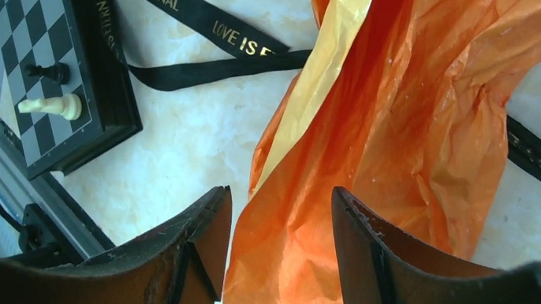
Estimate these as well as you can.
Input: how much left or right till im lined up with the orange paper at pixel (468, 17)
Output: 7.6 cm right or so.
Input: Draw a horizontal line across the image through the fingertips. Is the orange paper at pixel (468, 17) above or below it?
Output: The orange paper at pixel (468, 17) appears above the fingertips in the image.
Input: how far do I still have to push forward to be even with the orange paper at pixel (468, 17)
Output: 4.5 cm more.
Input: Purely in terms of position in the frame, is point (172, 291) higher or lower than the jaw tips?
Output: In the frame, point (172, 291) appears lower than the jaw tips.
